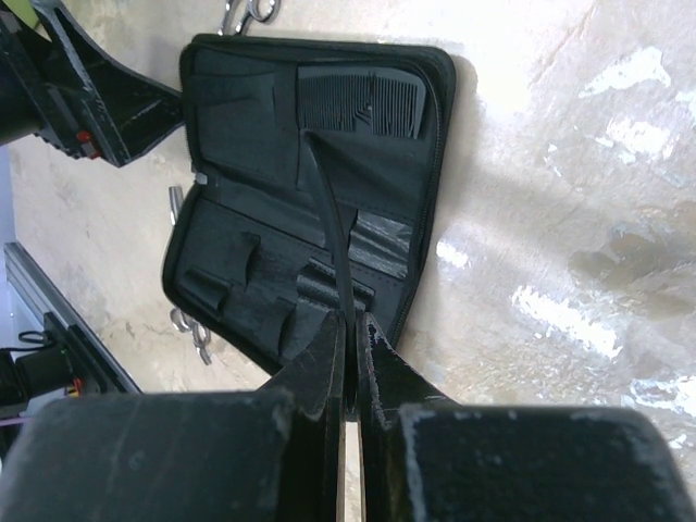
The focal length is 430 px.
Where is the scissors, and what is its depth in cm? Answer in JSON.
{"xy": [182, 325], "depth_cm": 42.7}
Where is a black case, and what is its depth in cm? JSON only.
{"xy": [250, 271], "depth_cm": 31.0}
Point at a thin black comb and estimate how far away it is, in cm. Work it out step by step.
Position in the image: (377, 100)
Opposite edges: (357, 131), (363, 67)
Span in the image = sqrt((363 - 357)^2 + (131 - 67)^2) = 64 px
Real span: about 3.3 cm
Distance = focal length * real span / span in the image = 430 * 3.3 / 64 = 22.2 cm
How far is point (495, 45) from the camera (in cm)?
19.8
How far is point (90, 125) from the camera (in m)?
0.28
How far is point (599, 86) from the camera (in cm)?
17.6
